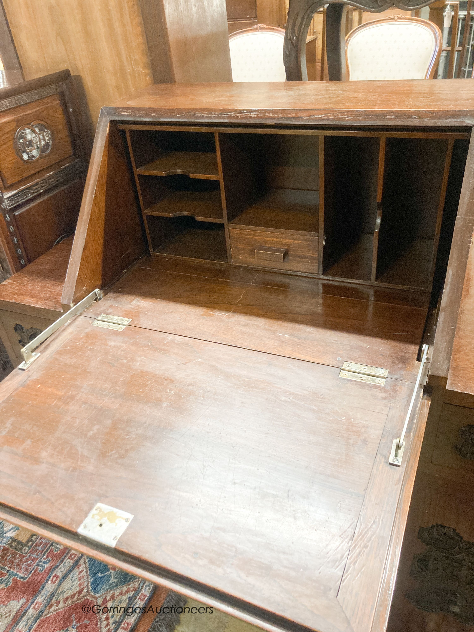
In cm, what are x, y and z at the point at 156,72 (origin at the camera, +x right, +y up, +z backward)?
(-26, 80, -163)

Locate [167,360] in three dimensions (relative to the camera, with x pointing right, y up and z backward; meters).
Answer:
(-0.15, -0.10, -1.08)

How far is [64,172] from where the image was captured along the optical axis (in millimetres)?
1813

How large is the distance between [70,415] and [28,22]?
1.47 metres

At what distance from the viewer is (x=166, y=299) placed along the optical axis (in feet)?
4.28

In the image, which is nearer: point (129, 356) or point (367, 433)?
point (367, 433)

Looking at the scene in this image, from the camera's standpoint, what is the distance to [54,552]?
1676mm

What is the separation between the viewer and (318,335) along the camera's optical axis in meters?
1.12

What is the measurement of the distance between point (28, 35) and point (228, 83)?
803 mm

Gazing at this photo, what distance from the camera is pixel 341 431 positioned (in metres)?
0.87

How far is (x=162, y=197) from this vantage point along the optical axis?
1.54 metres

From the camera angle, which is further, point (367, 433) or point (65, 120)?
point (65, 120)

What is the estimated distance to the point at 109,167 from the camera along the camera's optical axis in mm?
1334

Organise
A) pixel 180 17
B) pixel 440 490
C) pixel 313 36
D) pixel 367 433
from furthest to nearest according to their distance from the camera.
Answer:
1. pixel 313 36
2. pixel 180 17
3. pixel 440 490
4. pixel 367 433

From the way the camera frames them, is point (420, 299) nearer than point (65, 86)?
Yes

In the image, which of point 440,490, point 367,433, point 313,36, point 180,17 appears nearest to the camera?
point 367,433

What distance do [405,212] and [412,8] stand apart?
0.63 m

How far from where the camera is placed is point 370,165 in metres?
1.38

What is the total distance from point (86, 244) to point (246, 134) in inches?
20.9

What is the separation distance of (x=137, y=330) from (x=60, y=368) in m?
0.20

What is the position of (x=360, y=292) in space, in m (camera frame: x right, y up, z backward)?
(0.31, 0.06, -1.25)

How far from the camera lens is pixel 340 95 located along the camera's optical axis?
1.19 m

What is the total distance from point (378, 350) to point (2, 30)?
170 cm
